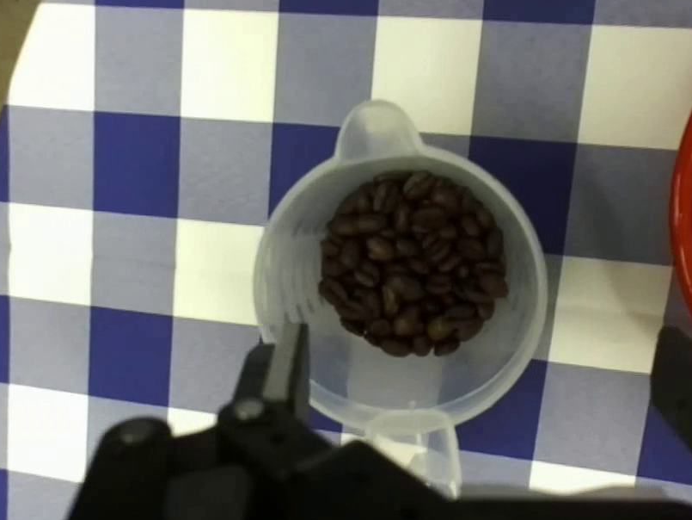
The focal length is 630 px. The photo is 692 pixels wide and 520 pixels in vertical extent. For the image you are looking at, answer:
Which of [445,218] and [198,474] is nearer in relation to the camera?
[198,474]

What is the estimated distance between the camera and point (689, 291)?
187 mm

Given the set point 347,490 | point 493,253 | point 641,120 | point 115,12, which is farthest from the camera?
point 115,12

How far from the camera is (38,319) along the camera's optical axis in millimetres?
297

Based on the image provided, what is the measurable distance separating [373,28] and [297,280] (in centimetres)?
10.6

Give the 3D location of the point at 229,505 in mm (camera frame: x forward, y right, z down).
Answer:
(112, -21, 44)

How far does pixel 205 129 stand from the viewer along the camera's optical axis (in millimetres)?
269

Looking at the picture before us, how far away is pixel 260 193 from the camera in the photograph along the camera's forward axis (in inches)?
10.55

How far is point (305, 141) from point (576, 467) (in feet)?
0.572

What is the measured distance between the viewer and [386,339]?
0.773 ft

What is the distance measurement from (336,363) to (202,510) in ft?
0.357

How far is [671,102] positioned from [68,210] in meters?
0.254

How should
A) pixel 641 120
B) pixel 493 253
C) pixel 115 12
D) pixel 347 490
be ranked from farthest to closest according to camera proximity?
pixel 115 12, pixel 641 120, pixel 493 253, pixel 347 490

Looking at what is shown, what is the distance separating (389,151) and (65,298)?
0.591ft

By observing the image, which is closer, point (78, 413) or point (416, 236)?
point (416, 236)

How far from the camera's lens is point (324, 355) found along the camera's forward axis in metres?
0.214

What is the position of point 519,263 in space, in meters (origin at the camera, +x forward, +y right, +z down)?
(0.200, 0.055, 0.001)

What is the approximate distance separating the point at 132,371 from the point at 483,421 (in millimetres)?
159

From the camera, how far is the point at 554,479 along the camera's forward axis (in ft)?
0.846

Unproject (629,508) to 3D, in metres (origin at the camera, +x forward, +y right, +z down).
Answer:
(0.094, 0.043, 0.037)

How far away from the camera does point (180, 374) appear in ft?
0.939

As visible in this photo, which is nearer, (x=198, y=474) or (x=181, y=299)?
(x=198, y=474)

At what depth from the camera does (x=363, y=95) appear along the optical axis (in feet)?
0.834
